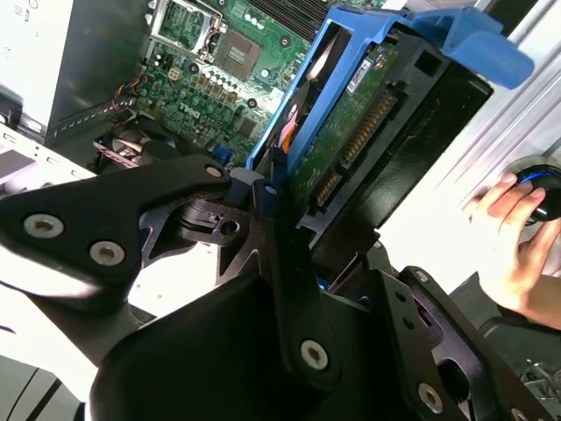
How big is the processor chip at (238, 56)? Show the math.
Actual size ≈ 4.2 cm
Endpoints: (220, 47), (255, 64)
Size in the image = √((255 - 220)² + (64 - 47)²) = 39 px
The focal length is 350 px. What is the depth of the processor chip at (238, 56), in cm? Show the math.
Depth = focal length · actual size / size in the image = 350 · 4.2 / 39 = 37.7 cm
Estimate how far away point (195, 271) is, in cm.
55.7
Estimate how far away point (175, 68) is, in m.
0.388
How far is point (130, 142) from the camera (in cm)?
33.4
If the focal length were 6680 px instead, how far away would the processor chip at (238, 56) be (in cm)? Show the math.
Depth = focal length · actual size / size in the image = 6680 · 4.2 / 39 = 719.4 cm
